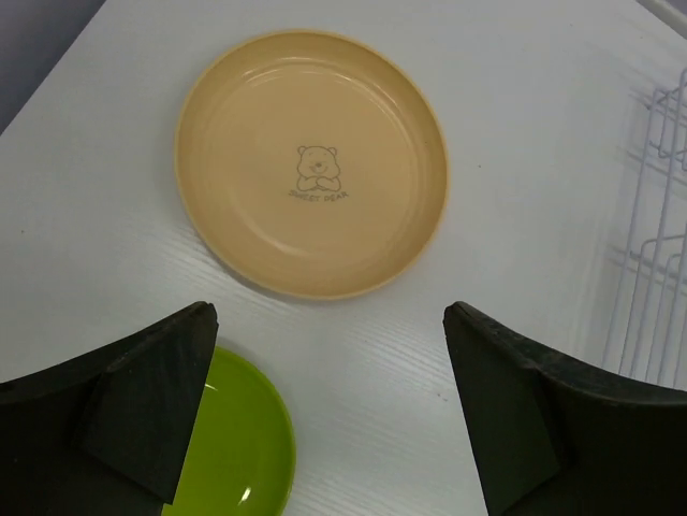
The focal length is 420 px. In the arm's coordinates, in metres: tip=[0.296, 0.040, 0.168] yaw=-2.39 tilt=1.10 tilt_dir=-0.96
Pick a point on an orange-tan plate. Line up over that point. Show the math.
Orange-tan plate: pixel (312, 177)
Going straight down, the gripper lands at: (282, 327)
Offset right in the picture ≈ 0.019 m
Offset up in the picture ≈ 0.110 m
Picture right, in the arm's axes = (cos(yaw), sin(yaw)) = (cos(-2.39), sin(-2.39)) = (-0.731, -0.683)
Picture up, in the arm's axes = (-sin(yaw), cos(yaw)) = (0.683, -0.731)
Move = offset right × picture right + offset up × picture up = 0.019 × (-0.731, -0.683) + 0.110 × (0.683, -0.731) = (0.061, -0.093) m
New position = tip + move = (0.296, 0.040) + (0.061, -0.093) = (0.357, -0.053) m
Length of the move = √(0.061² + (-0.093)²) = 0.111 m
Lined up to begin with (within 0.02 m)? 0.111 ≥ 0.02, so no
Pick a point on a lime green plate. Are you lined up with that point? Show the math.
Lime green plate: pixel (231, 441)
Going straight down, the gripper lands at: (282, 327)
Offset right in the picture ≈ -0.032 m
Offset up in the picture ≈ -0.074 m
Picture right, in the arm's axes = (cos(yaw), sin(yaw)) = (cos(-2.39), sin(-2.39)) = (-0.731, -0.683)
Picture up, in the arm's axes = (-sin(yaw), cos(yaw)) = (0.683, -0.731)
Move = offset right × picture right + offset up × picture up = -0.032 × (-0.731, -0.683) + (-0.074) × (0.683, -0.731) = (-0.027, 0.076) m
New position = tip + move = (0.296, 0.040) + (-0.027, 0.076) = (0.269, 0.116) m
Length of the move = √((-0.027)² + 0.076²) = 0.081 m
Lined up (within 0.02 m)? 0.081 ≥ 0.02, so no
